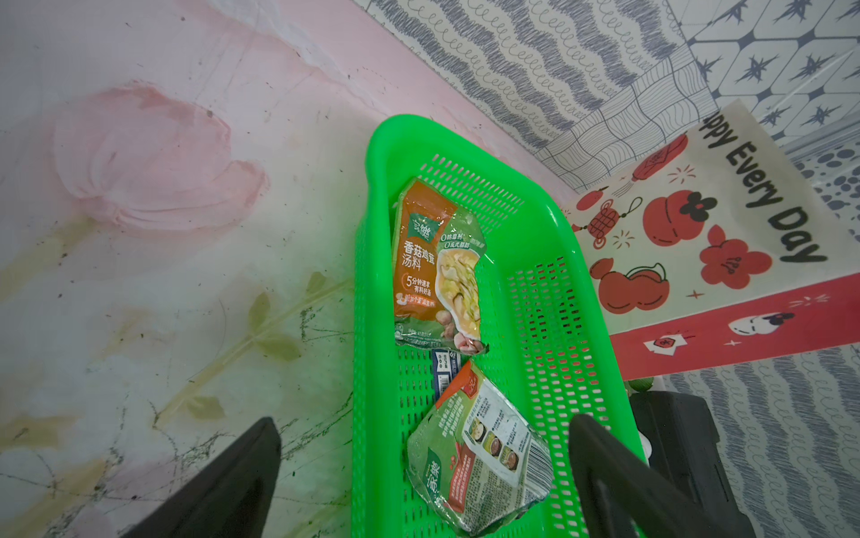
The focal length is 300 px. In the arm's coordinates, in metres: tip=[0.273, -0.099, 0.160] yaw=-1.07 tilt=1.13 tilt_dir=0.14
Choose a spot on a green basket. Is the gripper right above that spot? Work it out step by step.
Green basket: pixel (548, 363)
Where the gripper would land: (293, 445)
Gap right in the image ≈ 0.237 m
Gap up in the image ≈ 0.073 m
Image right, in the arm's axes = (cos(yaw), sin(yaw)) = (cos(-1.07), sin(-1.07)) = (0.480, -0.877)
Image up, in the arm's axes = (-sin(yaw), cos(yaw)) = (0.877, 0.480)
Move = gap right × image right + gap up × image up = 0.237 × (0.480, -0.877) + 0.073 × (0.877, 0.480) = (0.178, -0.173) m
Target = tip + move = (0.273, -0.099) + (0.178, -0.173) = (0.451, -0.272) m
Length of the move = √(0.178² + (-0.173)²) = 0.248 m
Lined up (within 0.02 m)? 0.248 ≥ 0.02, so no
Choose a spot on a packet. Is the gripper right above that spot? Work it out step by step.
Packet: pixel (479, 471)
Where the gripper would land: (293, 445)
Gap right in the image ≈ 0.153 m
Gap up in the image ≈ -0.016 m
Image right, in the arm's axes = (cos(yaw), sin(yaw)) = (cos(-1.07), sin(-1.07)) = (0.480, -0.877)
Image up, in the arm's axes = (-sin(yaw), cos(yaw)) = (0.877, 0.480)
Move = gap right × image right + gap up × image up = 0.153 × (0.480, -0.877) + (-0.016) × (0.877, 0.480) = (0.059, -0.142) m
Target = tip + move = (0.273, -0.099) + (0.059, -0.142) = (0.332, -0.241) m
Length of the move = √(0.059² + (-0.142)²) = 0.154 m
Lined up (within 0.02 m)? 0.154 ≥ 0.02, so no
